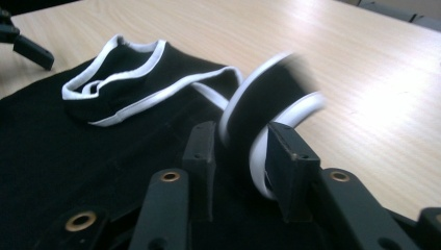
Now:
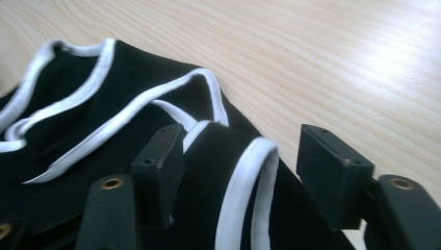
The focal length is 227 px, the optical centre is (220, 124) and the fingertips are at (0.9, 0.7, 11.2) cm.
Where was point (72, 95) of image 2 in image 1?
[134, 70]
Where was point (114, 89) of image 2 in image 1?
[164, 71]
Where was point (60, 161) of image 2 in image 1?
[123, 111]
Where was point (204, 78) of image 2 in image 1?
[233, 72]
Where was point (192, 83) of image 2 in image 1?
[223, 75]
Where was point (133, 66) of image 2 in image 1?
[178, 59]
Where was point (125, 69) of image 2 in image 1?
[172, 60]
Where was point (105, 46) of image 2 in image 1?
[158, 44]
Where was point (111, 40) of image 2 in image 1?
[162, 41]
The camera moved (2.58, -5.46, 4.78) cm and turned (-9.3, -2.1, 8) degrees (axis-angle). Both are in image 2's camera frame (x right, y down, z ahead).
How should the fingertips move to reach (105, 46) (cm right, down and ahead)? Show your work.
In image 1: (158, 44)
Lens distortion: small
Without the rotation = (158, 44) rotated by (9.3, 2.1, -8) degrees = (149, 11)
Shift in x = 149 - 105 = 44 px
Pixels from centre = 149 - 220 = -71 px
Depth = (focal length · move right - pixels from centre · move ahead) / shift = (227 · 2.58 - (-71) · 4.78) / 44 = (585.66 - (-339.38)) / 44 = 925.04 / 44 = 21.0 cm
Right of the camera = (x - centre x) · depth / focal length = (105 - 220) · 21.0 / 227 = -10.6 cm
Down from the camera = (y - centre y) · depth / focal length = (46 - 124) · 21.0 / 227 = -7.2 cm
From the fingertips = (right, down, depth) - fingertips = (-10.6, -7.2, 21.0) - (0.9, 0.7, 11.2) = (-11.5, -7.9, 9.8) cm
Between the fingers? no
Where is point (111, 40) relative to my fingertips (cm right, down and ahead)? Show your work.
In image 1: (162, 41)
Lens distortion: small
Without the rotation = (162, 41) rotated by (9.3, 2.1, -8) degrees = (153, 7)
Shift in x = 153 - 111 = 42 px
Pixels from centre = 153 - 220 = -67 px
Depth = (focal length · move right - pixels from centre · move ahead) / shift = (227 · 2.58 - (-67) · 4.78) / 42 = (585.66 - (-320.26)) / 42 = 905.92 / 42 = 21.6 cm
Right of the camera = (x - centre x) · depth / focal length = (111 - 220) · 21.6 / 227 = -10.4 cm
Down from the camera = (y - centre y) · depth / focal length = (40 - 124) · 21.6 / 227 = -8.0 cm
From the fingertips = (right, down, depth) - fingertips = (-10.4, -8.0, 21.6) - (0.9, 0.7, 11.2) = (-11.3, -8.7, 10.4) cm
Between the fingers? no
